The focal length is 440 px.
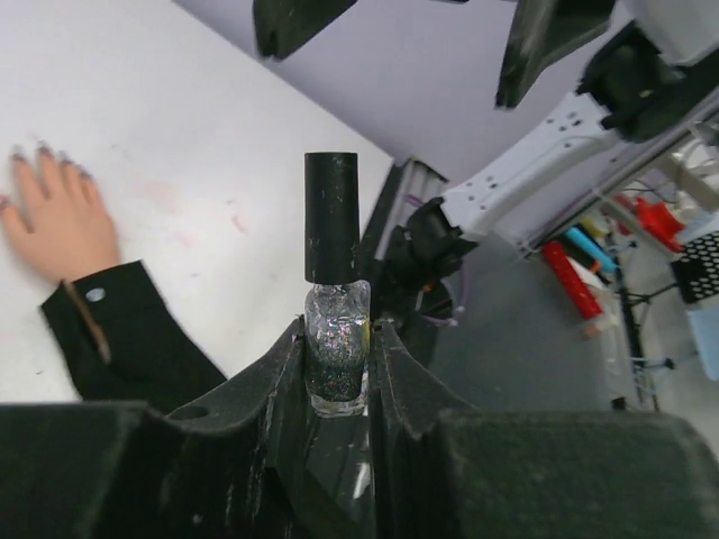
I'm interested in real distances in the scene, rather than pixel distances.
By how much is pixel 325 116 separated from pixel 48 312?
55.4 centimetres

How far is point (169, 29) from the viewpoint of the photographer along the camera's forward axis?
2.250ft

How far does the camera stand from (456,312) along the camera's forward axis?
688mm

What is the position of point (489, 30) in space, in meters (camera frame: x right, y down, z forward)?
(0.197, -0.378, 0.676)

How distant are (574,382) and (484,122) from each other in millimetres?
481

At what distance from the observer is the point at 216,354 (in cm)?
45.7

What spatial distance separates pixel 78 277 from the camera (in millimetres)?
390

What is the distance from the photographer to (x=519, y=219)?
86.9 cm

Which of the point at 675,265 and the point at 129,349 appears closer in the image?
the point at 129,349

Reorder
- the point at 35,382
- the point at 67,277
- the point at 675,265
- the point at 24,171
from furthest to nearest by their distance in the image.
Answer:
the point at 675,265 → the point at 24,171 → the point at 67,277 → the point at 35,382

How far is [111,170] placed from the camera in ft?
1.652

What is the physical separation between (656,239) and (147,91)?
4.593ft

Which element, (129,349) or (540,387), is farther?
(540,387)

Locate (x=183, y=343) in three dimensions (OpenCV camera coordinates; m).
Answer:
(-0.165, 0.063, 0.403)

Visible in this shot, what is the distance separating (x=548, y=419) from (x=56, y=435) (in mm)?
39

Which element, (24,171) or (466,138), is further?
(466,138)

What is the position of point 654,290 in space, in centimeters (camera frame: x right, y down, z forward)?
(182.6, 9.6, 272.3)

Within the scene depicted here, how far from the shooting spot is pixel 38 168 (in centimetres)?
44.7

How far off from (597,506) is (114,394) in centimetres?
40.2

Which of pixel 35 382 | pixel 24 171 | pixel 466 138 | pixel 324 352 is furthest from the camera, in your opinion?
pixel 466 138

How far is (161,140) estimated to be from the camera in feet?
1.852

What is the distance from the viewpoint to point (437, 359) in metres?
0.617

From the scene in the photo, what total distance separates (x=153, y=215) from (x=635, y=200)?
1458mm
